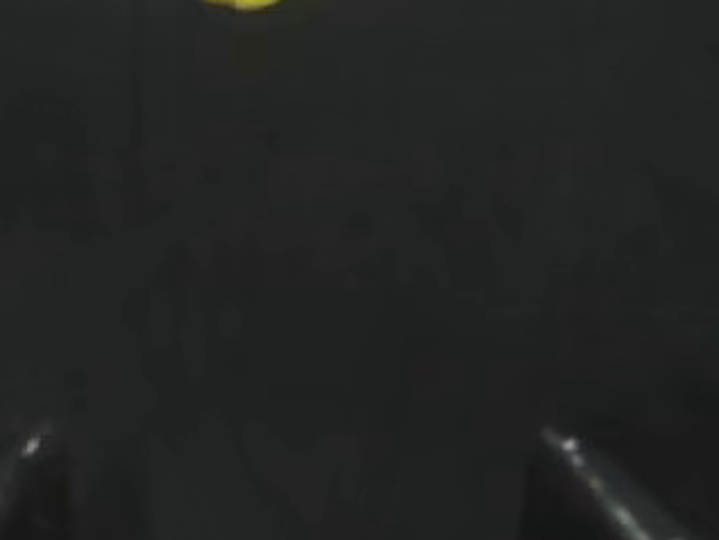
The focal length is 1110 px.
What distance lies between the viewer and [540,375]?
33.2cm

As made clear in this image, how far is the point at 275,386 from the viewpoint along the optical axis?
0.322 m

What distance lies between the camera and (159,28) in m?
0.373

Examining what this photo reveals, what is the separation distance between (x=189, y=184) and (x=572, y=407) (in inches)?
5.25

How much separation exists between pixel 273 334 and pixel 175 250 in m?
0.041

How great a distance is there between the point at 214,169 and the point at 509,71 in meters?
0.106

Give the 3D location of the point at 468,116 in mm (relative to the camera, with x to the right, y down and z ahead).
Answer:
(36, -51, 370)

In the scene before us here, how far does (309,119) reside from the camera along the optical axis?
0.364 m

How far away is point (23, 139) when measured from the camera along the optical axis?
35.1 cm

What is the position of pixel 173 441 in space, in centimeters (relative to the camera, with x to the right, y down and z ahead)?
(-5.2, 4.8, 31.3)

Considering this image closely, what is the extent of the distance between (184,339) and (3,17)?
0.442 feet

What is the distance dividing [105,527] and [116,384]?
0.040 meters

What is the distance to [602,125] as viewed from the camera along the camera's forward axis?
37.4 cm

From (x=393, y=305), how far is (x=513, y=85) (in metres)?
0.093

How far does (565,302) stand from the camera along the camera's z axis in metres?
0.343

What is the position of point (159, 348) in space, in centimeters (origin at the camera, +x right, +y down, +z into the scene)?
(-5.8, 2.3, 32.4)

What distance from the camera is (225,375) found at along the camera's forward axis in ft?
1.058

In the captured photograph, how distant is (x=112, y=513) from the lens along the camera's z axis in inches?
11.90
